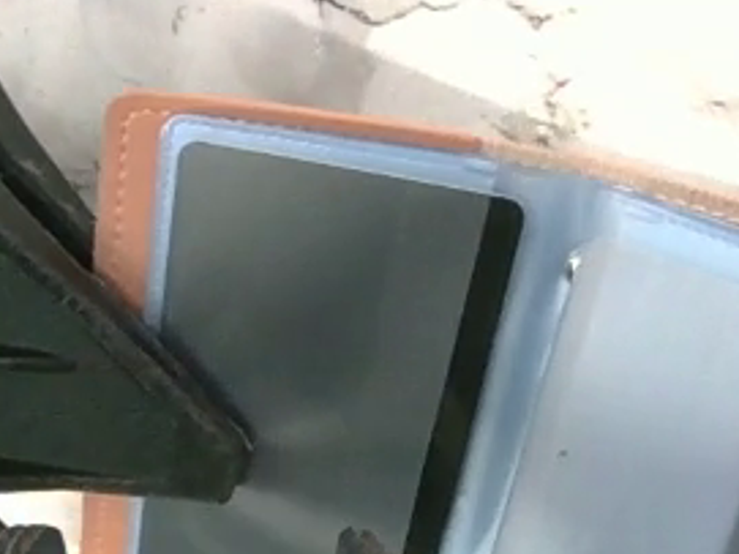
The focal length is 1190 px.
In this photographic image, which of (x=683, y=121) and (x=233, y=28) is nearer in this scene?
(x=683, y=121)

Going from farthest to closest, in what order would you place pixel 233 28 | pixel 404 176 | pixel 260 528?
pixel 233 28, pixel 260 528, pixel 404 176

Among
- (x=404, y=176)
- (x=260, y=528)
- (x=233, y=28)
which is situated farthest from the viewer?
(x=233, y=28)

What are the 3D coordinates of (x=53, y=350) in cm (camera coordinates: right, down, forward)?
(-5.1, 1.2, 18.5)

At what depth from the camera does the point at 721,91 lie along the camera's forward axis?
0.180 m

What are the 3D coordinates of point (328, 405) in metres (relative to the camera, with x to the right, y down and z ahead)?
(-0.007, 0.021, 0.195)

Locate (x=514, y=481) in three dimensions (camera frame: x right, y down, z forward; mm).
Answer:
(22, 32, 186)

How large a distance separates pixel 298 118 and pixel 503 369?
0.164ft

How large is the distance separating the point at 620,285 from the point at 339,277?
4.3 cm

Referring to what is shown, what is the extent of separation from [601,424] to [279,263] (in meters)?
0.055

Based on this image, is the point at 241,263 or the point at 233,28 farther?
the point at 233,28

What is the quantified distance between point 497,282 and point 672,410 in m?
0.033

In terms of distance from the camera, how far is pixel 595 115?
0.191 m

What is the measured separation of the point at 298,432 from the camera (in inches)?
7.78

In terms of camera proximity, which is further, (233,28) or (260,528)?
(233,28)

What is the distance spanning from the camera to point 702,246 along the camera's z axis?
16.6 cm

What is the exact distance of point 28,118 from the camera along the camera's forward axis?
10.60 inches

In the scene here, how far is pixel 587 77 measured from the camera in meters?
0.192

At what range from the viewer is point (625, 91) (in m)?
0.188

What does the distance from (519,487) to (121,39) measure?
129mm

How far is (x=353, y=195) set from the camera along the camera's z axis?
0.603ft

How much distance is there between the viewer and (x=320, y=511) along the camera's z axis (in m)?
0.201
